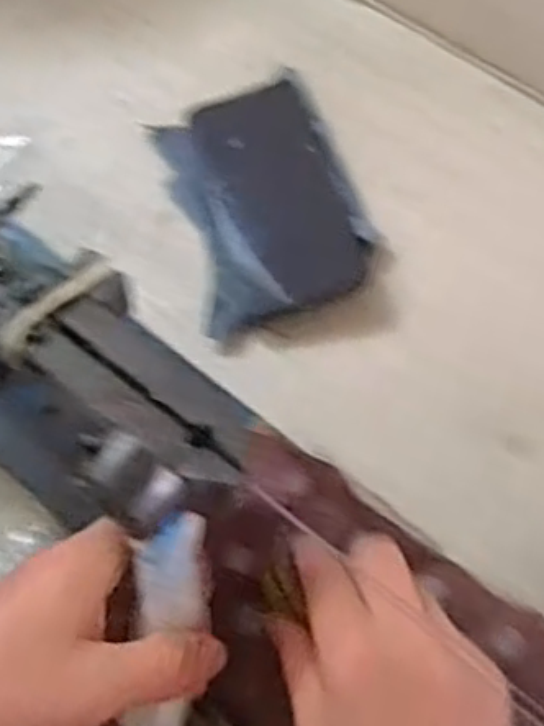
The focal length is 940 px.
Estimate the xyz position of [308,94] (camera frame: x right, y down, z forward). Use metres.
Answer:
(0.025, -0.180, 0.606)

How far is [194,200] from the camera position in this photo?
58.2cm

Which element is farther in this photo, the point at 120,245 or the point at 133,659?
the point at 120,245

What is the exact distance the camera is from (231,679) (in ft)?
1.41

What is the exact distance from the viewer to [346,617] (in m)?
0.38

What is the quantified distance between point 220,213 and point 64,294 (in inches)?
8.47

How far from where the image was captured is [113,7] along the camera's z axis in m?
0.65

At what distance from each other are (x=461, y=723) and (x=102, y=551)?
0.14m

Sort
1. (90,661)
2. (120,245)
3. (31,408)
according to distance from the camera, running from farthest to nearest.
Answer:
(120,245) → (31,408) → (90,661)

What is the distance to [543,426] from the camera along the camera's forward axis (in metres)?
0.54

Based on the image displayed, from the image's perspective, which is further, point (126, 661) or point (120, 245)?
point (120, 245)

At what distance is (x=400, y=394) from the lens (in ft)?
1.79

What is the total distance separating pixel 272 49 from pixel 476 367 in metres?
0.26

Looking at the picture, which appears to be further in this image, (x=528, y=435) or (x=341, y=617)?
(x=528, y=435)

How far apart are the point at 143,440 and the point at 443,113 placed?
36.7 cm

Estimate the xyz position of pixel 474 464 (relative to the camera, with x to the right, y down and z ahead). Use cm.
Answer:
(10.9, 5.2, 52.5)

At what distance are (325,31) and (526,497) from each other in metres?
0.35

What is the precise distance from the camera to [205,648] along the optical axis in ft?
1.27

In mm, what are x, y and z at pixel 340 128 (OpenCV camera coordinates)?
(46, -157, 610)

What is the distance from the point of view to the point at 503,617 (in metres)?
0.43

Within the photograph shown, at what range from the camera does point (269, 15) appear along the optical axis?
2.134 ft

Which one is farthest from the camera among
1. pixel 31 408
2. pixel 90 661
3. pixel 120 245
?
pixel 120 245

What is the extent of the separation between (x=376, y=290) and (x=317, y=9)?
0.764ft
